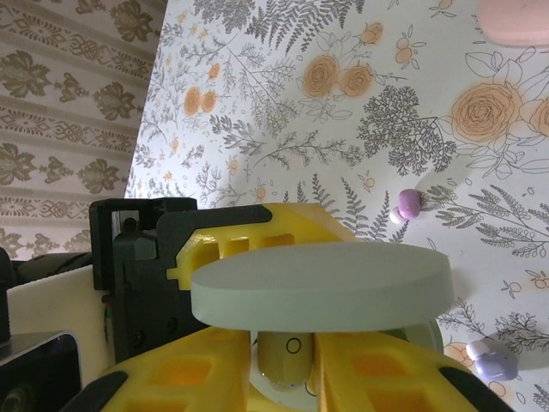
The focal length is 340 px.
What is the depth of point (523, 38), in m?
0.194
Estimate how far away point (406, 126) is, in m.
0.256
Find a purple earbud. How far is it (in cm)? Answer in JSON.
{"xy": [407, 204], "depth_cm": 23.7}
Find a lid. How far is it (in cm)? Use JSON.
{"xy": [322, 287], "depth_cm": 6.0}
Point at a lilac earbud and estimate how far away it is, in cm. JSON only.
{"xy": [489, 359], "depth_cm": 20.1}
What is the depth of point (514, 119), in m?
0.209
